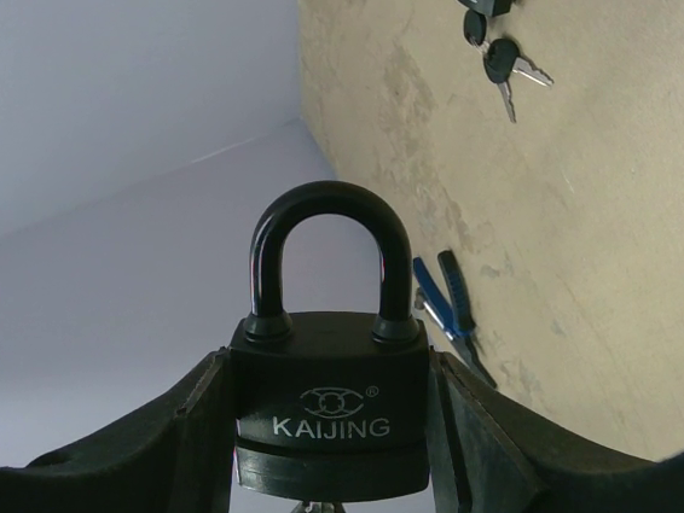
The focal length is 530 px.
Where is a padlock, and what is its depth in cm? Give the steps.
Position in the image: (330, 367)
Edge pixels: (329, 181), (329, 501)
Span in the image = 501 - 181 = 320 px
True span ≈ 8.6 cm
Distance from the camera = focal length × true span / span in the image = 530 × 8.6 / 320 = 14.2 cm
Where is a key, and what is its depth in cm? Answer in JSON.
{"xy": [504, 62], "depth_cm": 36.1}
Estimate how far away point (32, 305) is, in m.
0.83
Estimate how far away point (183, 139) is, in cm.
85.6
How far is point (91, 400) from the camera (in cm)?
77.8
